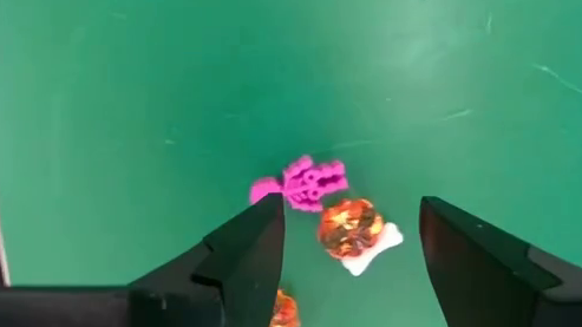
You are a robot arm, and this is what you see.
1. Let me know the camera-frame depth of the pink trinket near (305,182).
Maybe 12.7 cm.
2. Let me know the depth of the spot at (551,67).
Maybe 12.4 cm.
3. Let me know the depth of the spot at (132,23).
Maybe 12.3 cm.
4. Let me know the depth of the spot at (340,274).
Maybe 13.9 cm.
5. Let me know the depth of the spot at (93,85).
Maybe 12.5 cm.
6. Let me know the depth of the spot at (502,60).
Maybe 12.4 cm.
